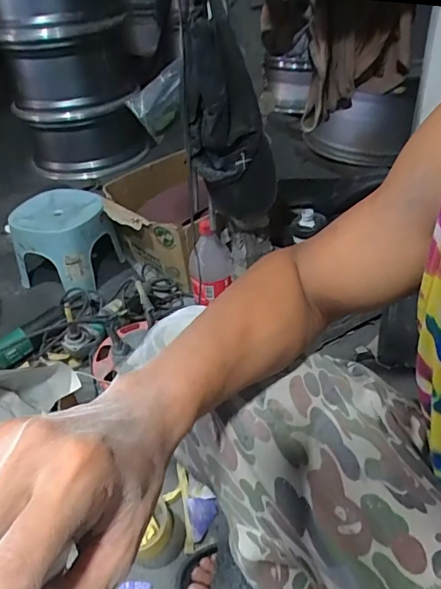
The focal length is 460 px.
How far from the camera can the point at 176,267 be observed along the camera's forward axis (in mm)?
1181

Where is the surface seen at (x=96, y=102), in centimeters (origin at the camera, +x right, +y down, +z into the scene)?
(-40.2, -61.9, 149.3)

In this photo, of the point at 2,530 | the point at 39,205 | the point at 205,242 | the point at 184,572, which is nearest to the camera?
the point at 2,530

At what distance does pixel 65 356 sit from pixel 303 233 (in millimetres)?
602

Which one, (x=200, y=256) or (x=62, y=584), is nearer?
(x=62, y=584)

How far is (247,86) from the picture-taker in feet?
2.026

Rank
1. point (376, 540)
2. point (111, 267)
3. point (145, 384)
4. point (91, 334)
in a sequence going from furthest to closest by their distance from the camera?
point (111, 267), point (91, 334), point (376, 540), point (145, 384)

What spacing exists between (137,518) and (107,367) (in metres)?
0.717

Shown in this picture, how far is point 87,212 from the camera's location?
1163 millimetres

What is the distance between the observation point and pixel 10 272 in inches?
49.94

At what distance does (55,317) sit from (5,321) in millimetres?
199

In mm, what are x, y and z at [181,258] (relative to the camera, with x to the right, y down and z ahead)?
(-99, -90, 1154)

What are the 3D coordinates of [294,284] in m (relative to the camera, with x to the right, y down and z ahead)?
(0.063, -0.009, 0.392)

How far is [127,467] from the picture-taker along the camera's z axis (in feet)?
0.682

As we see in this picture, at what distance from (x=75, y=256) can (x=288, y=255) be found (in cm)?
87.7

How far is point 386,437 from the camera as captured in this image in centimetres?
38.3

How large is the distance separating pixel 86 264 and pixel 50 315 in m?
0.181

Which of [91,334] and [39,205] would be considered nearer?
[91,334]

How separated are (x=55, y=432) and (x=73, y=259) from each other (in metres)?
1.028

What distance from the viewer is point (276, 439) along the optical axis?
1.187 feet

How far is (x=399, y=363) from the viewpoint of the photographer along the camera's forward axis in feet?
3.191

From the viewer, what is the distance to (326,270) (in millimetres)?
373
